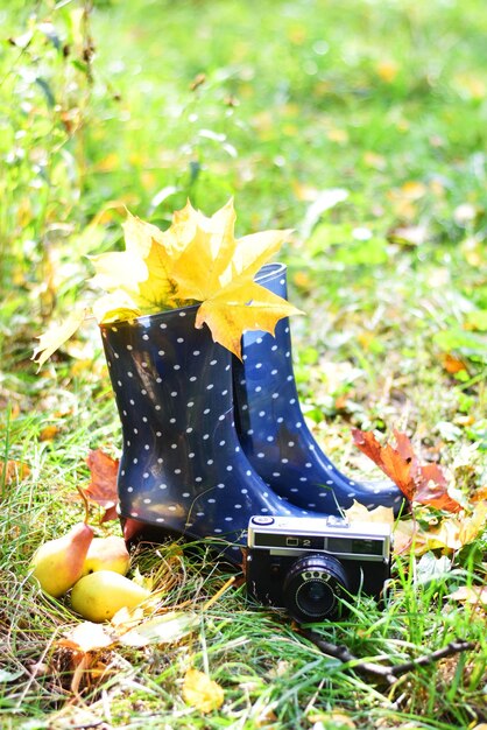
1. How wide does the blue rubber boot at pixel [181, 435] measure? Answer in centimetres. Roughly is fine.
approx. 10 centimetres
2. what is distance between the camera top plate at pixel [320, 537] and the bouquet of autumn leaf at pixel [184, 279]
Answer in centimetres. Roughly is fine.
approx. 25 centimetres
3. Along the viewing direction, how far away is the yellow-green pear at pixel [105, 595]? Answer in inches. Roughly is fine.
approx. 48 inches
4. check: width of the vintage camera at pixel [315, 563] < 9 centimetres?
no
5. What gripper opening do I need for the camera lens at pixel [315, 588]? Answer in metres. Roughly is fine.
approx. 0.05 metres
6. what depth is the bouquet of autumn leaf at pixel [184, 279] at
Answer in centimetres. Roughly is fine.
approx. 120 centimetres
